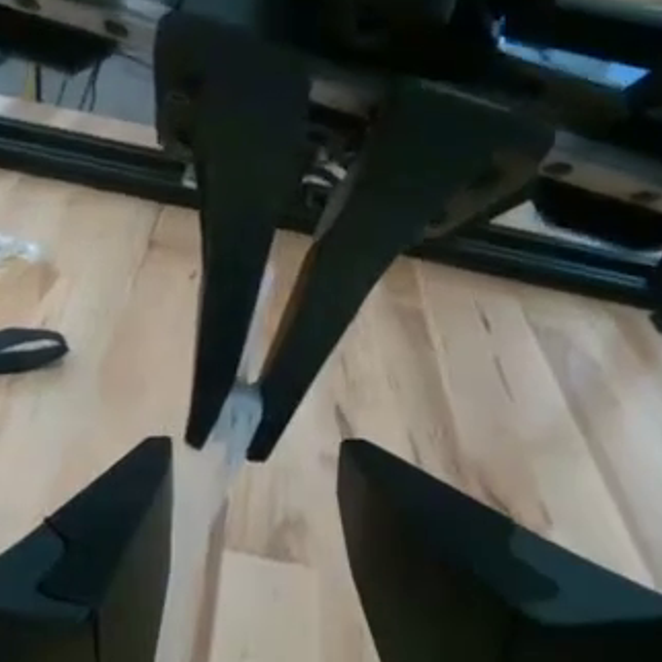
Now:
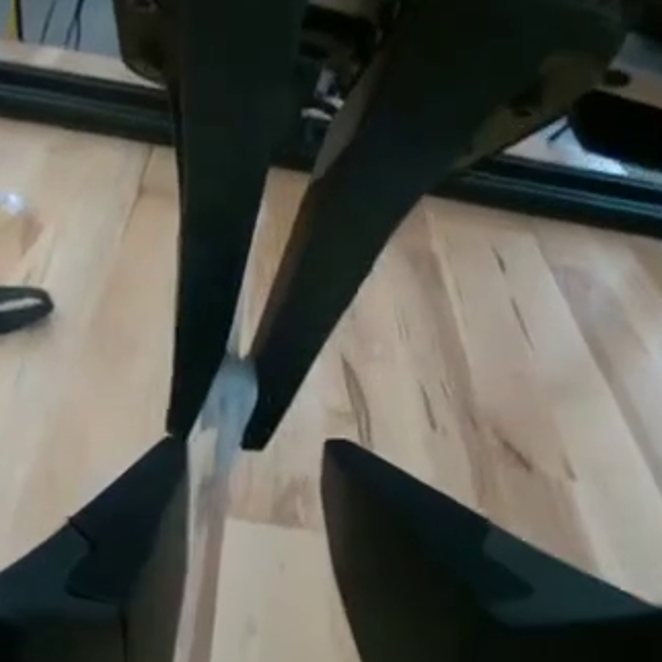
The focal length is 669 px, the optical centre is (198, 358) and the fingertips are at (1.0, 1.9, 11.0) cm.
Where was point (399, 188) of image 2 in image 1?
[375, 248]
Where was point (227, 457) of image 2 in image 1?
[233, 470]
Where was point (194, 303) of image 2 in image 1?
[212, 334]
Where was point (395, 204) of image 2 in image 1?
[372, 261]
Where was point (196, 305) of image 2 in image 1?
[214, 336]
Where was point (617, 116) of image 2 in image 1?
[574, 197]
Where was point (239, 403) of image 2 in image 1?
[246, 421]
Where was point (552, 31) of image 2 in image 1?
[494, 134]
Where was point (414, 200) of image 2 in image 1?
[387, 258]
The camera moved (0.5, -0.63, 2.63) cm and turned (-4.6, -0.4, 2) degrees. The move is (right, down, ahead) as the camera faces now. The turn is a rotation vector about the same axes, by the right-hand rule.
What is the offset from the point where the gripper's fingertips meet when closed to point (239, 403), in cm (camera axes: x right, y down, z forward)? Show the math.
Match in image 1: (246, 421)
Lens distortion: small
Without the rotation = (246, 421) rotated by (4.6, 0.4, -2) degrees = (252, 365)
Parallax in y = 365 - 403 = -38 px
Pixels from centre = 365 - 358 = 7 px
Depth = (focal length · move down - pixels from centre · move ahead) / parallax = (669 · (-0.63) - 7 · 2.63) / (-38) = (-421.47 - 18.41) / (-38) = -439.88 / (-38) = 11.6 cm
Right of the camera = (x - centre x) · depth / focal length = (239 - 198) · 11.6 / 669 = 0.7 cm
Down from the camera = (y - centre y) · depth / focal length = (403 - 358) · 11.6 / 669 = 0.8 cm
Offset = (right, down, depth) - fingertips = (0.7, 0.8, 11.6) - (1.0, 1.9, 11.0) = (-0.3, -1.1, 0.6) cm
Would closing now pinch that exact spot? maybe
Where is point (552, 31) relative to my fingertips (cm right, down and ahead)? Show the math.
Match in image 1: (494, 134)
Lens distortion: small
Without the rotation = (494, 134) rotated by (4.6, 0.4, -2) degrees = (500, 61)
Parallax in x = 500 - 552 = -52 px
Pixels from centre = 500 - 198 = 302 px
Depth = (focal length · move right - pixels from centre · move ahead) / parallax = (669 · 0.5 - 302 · 2.63) / (-52) = (334.5 - 794.26) / (-52) = -459.76 / (-52) = 8.8 cm
Right of the camera = (x - centre x) · depth / focal length = (552 - 198) · 8.8 / 669 = 4.7 cm
Down from the camera = (y - centre y) · depth / focal length = (31 - 358) · 8.8 / 669 = -4.3 cm
Offset = (right, down, depth) - fingertips = (4.7, -4.3, 8.8) - (1.0, 1.9, 11.0) = (3.7, -6.2, -2.2) cm
Would closing now pinch that exact spot? no
